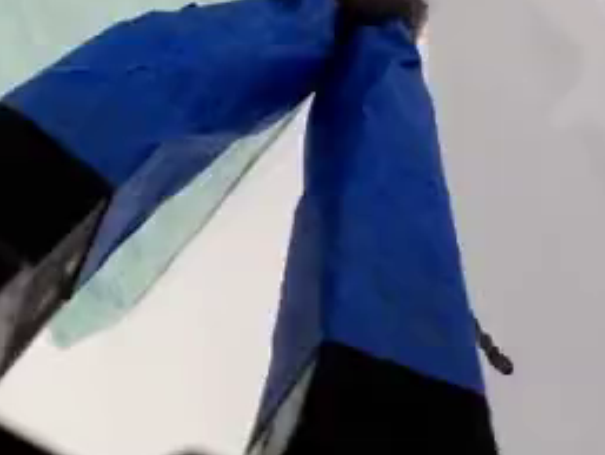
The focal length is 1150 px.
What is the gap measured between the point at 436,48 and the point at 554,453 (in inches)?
3.01

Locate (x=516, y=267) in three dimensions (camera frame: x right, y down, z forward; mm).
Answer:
(39, 7, 209)

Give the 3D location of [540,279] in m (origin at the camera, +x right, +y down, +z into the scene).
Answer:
(0.042, 0.009, 0.206)

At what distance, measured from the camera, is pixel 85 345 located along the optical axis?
0.298m

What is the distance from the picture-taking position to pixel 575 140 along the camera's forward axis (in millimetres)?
199

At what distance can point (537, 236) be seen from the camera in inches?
8.10

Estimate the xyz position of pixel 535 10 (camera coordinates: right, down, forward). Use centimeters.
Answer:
(4.2, -3.9, 20.2)

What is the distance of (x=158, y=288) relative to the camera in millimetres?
277

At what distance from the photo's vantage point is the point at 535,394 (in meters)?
0.209

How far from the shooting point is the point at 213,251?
0.262 m

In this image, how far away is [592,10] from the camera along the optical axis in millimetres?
194

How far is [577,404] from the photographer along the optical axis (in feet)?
0.666

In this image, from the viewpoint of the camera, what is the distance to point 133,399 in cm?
28.5

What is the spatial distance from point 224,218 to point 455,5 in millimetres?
75
